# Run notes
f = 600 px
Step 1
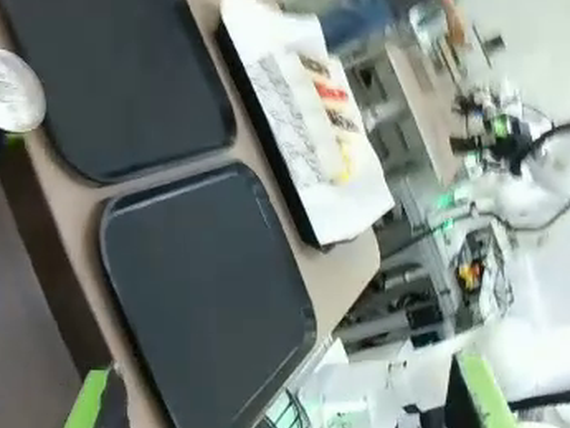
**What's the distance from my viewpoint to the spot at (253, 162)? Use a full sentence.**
Measured from the camera, the spot at (253, 162) is 80.7 cm away.

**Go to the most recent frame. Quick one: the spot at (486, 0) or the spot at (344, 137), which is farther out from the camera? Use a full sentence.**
When the spot at (344, 137) and the spot at (486, 0) are compared by camera distance, the farther is the spot at (486, 0).

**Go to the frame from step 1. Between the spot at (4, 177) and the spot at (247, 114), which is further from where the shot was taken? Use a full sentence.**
Comparing the spot at (247, 114) with the spot at (4, 177), the object at greater depth is the spot at (247, 114).

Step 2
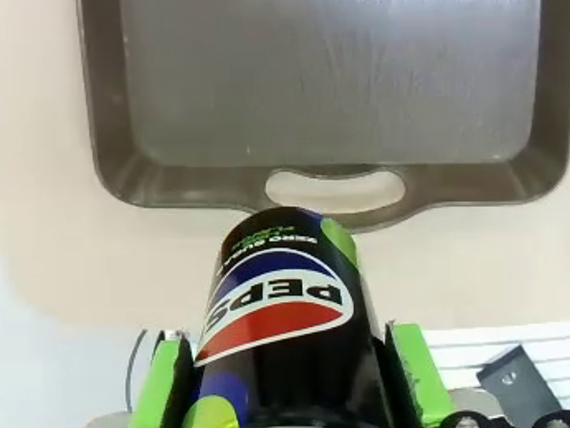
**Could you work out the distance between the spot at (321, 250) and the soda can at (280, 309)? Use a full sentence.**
The straight-line distance between the spot at (321, 250) and the soda can at (280, 309) is 3.3 cm.

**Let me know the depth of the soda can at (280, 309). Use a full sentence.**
From where the picture was taken, the soda can at (280, 309) is about 15.4 cm away.

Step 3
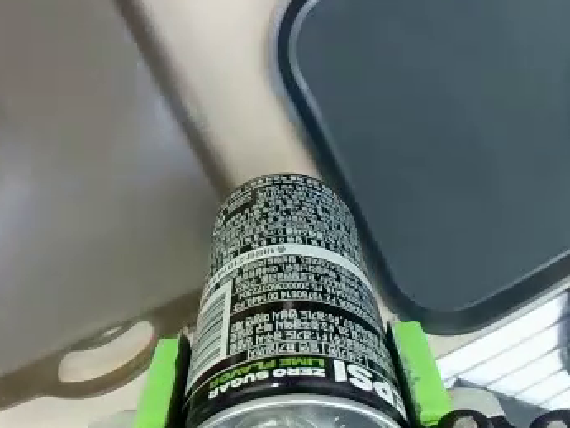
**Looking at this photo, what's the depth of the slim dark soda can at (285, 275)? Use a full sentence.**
From the viewpoint of this photo, the slim dark soda can at (285, 275) is 15.5 cm away.

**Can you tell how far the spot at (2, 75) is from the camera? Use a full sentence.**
The spot at (2, 75) is at a depth of 36.2 cm.

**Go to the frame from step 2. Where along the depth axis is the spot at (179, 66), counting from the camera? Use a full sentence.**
The camera is separated from the spot at (179, 66) by 34.2 cm.

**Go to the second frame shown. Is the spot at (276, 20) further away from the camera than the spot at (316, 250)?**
yes

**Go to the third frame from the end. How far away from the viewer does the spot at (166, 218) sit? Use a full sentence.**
The camera is separated from the spot at (166, 218) by 58.9 cm.

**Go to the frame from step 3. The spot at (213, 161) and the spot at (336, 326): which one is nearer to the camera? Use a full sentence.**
The nearer to the camera, of the spot at (213, 161) and the spot at (336, 326), is the spot at (336, 326).

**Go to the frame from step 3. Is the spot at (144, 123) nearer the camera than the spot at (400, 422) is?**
no

